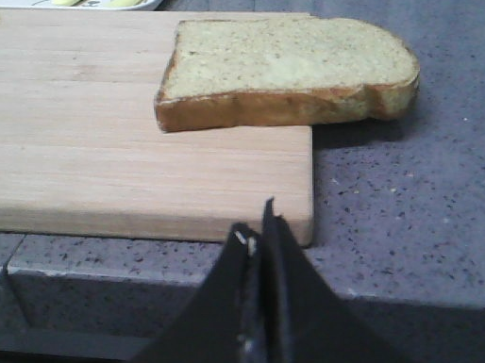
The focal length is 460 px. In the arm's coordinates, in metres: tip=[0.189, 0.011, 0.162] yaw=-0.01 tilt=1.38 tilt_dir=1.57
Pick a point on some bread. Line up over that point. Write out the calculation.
Bread: at (287, 70)
Going straight down, the gripper lands: below the picture
Error right in the picture ~ 0.015 m
Error up in the picture ~ 0.152 m
Picture right, in the arm's axes = (cos(yaw), sin(yaw)) = (cos(-0.01), sin(-0.01)) = (1.000, -0.010)
Picture up, in the arm's axes = (-sin(yaw), cos(yaw)) = (0.010, 1.000)
Move = error right * picture right + error up * picture up = 0.015 * (1.000, -0.010) + 0.152 * (0.010, 1.000) = (0.017, 0.152) m
New position = tip + move = (0.189, 0.011) + (0.017, 0.152) = (0.206, 0.163) m
Length of the move = sqrt(0.017**2 + 0.152**2) = 0.153 m
Lined up before the move (within 0.02 m)? 0.153 >= 0.02, so no
